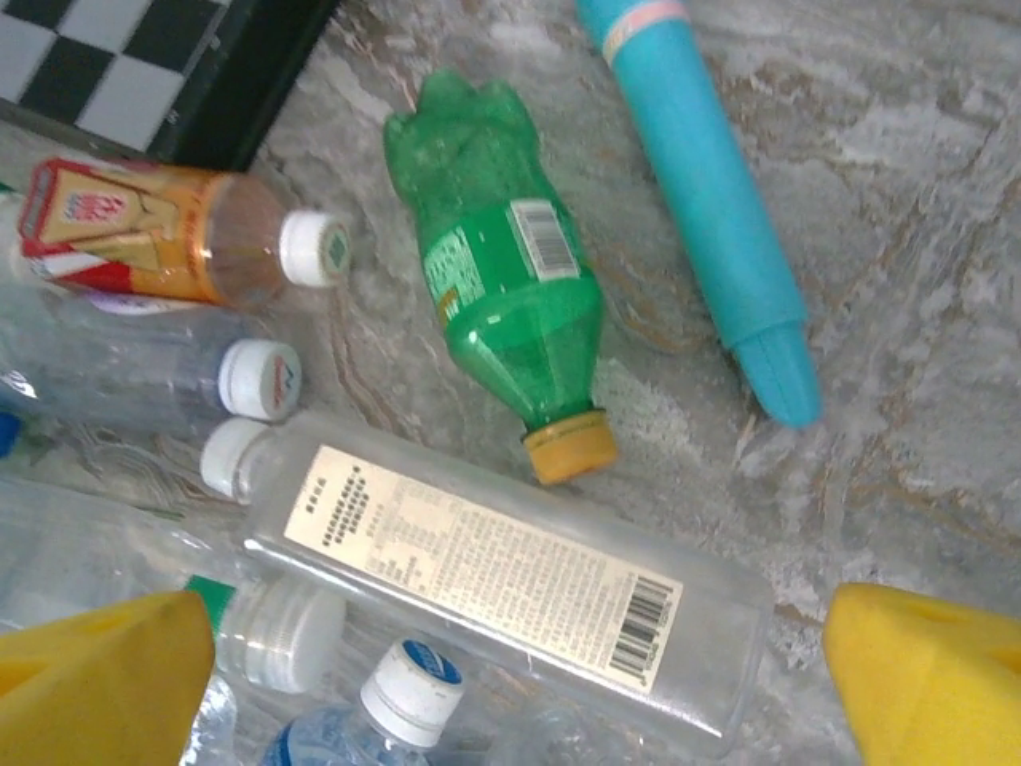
Determine which object is narrower in real life: the yellow cap at 576,446 or the green Sprite bottle at 512,283.
yellow cap
Imagine someone sliding the small plastic bottle at 147,230 over to the green Sprite bottle at 512,283. Right or left, in the image?
right
Which way across the photo must the teal tube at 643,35 be dragged so that it reaches the small plastic bottle at 147,230? Answer right or left.
left
Compared to the yellow cap at 576,446, is the small plastic bottle at 147,230 more to the left or to the right in this photo?
left
Is the small plastic bottle at 147,230 less broad than 80 mm? (yes/no)
Yes.
To get to the teal tube, does the yellow cap at 576,446 need to travel up or down in the frame?
up
